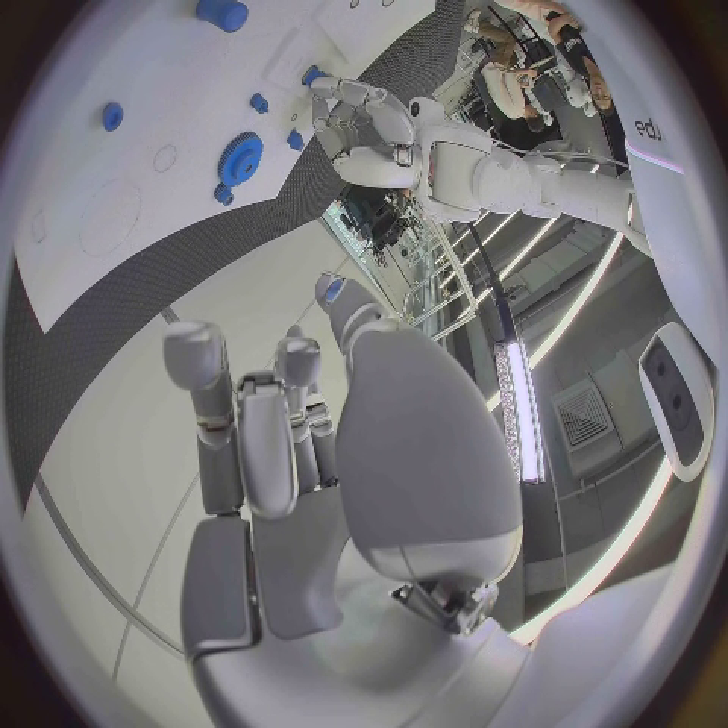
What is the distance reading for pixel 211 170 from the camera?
15.9 cm

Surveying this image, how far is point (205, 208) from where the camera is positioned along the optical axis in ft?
0.66

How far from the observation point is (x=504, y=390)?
56.4cm

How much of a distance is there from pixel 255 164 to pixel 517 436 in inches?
30.64

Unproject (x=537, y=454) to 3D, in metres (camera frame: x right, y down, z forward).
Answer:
(0.518, 0.208, 0.436)

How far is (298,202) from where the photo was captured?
1.513 feet

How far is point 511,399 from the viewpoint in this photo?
537 millimetres

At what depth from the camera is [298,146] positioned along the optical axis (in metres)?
0.23

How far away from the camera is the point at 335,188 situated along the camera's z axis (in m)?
0.60

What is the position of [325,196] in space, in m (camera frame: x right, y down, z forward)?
(-0.106, -0.442, 0.587)

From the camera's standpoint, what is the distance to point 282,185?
0.33 meters

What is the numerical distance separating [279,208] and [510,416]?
787 millimetres

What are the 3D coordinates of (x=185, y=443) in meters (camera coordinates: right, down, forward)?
(-0.918, 0.342, 0.842)

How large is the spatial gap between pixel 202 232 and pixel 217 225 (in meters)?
0.03

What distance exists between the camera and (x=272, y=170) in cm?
26.4
